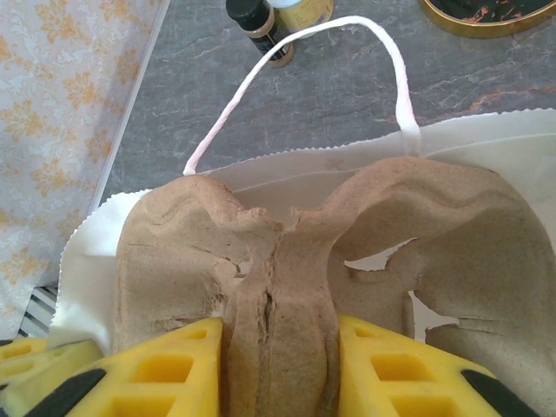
Does the point at (158, 65) or the brown pulp cup carrier seen at (261, 234) sit farther from the camera?
(1) the point at (158, 65)
(2) the brown pulp cup carrier seen at (261, 234)
(1)
Could you check which is nearer to the camera, the point at (529, 16) or the point at (196, 57)?
(1) the point at (529, 16)
(2) the point at (196, 57)
(1)
Tell me how far into the scene the point at (482, 109) sits, measured from the camera.
(1) 3.057 metres
(2) 1.462 metres
(3) 0.334 metres
(4) 0.699 metres
(3)
Say which is more distant from the camera: the point at (399, 268) or the point at (33, 95).
(1) the point at (33, 95)
(2) the point at (399, 268)
(1)
Report the point-to-point distance between the brown pulp cup carrier seen at (261, 234) and the point at (33, 95).
(1) 1.097 metres
(2) 0.252 metres
(3) 0.120 metres
(4) 0.525 metres
(4)
